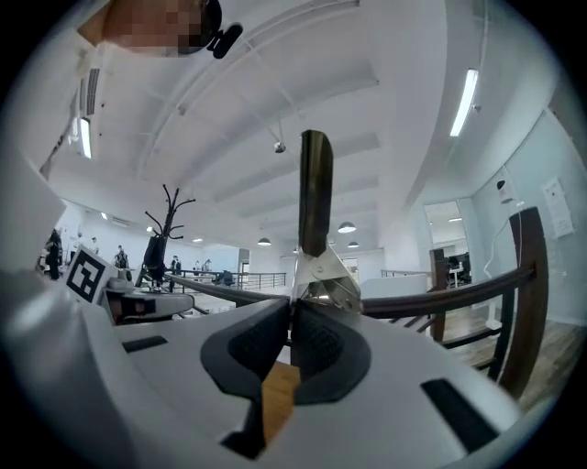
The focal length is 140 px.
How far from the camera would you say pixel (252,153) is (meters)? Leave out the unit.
2.86
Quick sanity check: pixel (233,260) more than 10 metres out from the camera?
no
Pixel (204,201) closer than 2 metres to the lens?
no
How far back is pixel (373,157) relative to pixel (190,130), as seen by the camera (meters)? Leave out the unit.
0.82
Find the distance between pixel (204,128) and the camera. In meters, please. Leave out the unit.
2.04
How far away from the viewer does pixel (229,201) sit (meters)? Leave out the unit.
4.80
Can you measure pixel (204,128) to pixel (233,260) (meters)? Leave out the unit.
5.78
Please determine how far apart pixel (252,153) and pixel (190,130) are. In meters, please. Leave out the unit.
1.43
